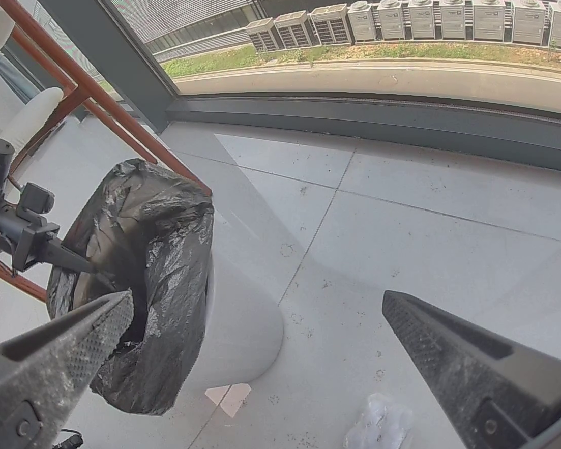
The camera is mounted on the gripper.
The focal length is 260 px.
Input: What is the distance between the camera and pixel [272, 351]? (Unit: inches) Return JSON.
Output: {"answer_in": 15.7}
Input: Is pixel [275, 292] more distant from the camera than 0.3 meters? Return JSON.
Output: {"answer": true}
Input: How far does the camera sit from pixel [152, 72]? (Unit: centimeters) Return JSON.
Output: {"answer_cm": 79.8}
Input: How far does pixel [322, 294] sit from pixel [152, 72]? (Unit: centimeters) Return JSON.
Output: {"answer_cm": 92.6}
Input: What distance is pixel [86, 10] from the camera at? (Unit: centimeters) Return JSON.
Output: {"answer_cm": 53.4}
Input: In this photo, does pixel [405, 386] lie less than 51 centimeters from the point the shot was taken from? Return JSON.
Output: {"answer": true}
